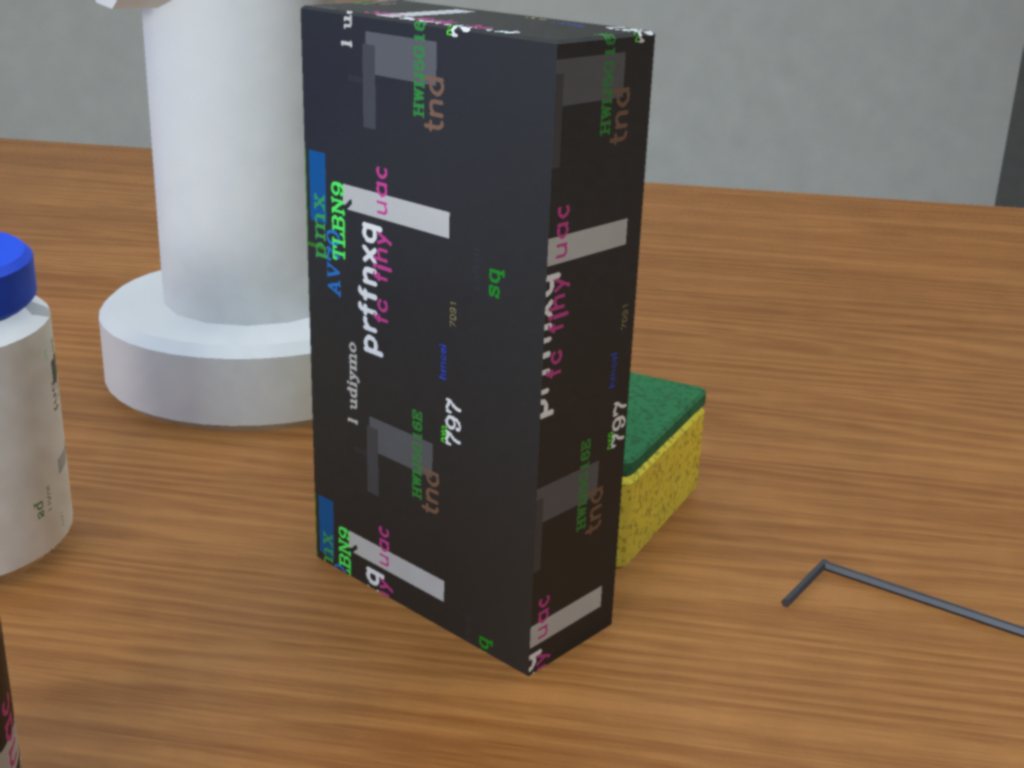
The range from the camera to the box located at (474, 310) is 12.2 inches.
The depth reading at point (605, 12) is 128.3 inches.
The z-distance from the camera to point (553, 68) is 10.7 inches.
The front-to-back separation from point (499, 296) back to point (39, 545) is 2.6 inches.
